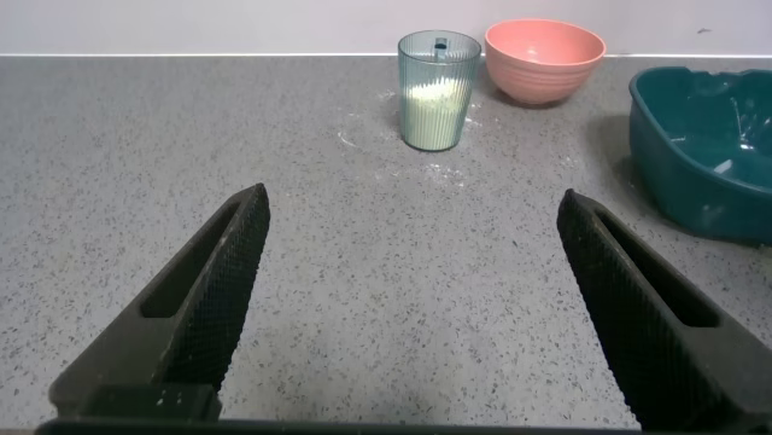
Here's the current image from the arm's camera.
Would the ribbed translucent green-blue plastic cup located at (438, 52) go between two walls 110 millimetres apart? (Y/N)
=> Y
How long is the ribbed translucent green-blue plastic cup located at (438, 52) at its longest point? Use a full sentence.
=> Measured end to end, the ribbed translucent green-blue plastic cup located at (438, 52) is approximately 126 millimetres.
